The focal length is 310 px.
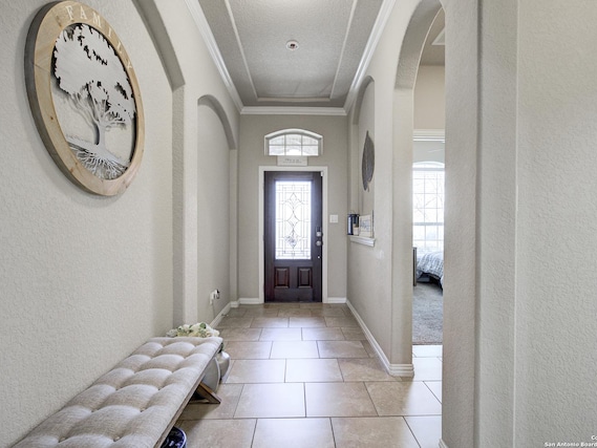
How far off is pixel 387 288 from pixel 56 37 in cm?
259

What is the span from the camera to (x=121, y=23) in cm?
177

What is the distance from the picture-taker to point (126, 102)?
68.9 inches

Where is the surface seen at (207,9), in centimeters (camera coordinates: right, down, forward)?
(-78, -184, 266)

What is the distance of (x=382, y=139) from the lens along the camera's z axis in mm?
2886

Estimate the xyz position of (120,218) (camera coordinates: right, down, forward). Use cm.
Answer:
(-100, -3, 174)

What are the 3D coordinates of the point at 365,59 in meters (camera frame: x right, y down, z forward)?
(0.73, -1.79, 3.35)

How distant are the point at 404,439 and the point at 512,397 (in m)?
0.77

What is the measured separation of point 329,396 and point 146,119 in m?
2.30

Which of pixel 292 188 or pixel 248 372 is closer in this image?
pixel 248 372

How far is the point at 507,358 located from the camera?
1304 mm

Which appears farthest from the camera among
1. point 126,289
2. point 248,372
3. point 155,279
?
point 248,372

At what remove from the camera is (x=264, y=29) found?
9.78ft

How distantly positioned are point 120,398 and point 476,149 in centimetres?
186

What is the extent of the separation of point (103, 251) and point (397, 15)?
2.65 meters

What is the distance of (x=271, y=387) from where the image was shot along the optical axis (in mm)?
2339

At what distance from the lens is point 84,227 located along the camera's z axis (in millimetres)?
1453

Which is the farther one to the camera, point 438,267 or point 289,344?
point 438,267

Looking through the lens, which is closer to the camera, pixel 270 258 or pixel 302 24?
pixel 302 24

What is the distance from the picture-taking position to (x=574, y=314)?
1.35m

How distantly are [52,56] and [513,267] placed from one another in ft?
6.77

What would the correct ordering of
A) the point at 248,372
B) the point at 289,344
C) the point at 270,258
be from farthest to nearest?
the point at 270,258 → the point at 289,344 → the point at 248,372

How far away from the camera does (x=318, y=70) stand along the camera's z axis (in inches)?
148
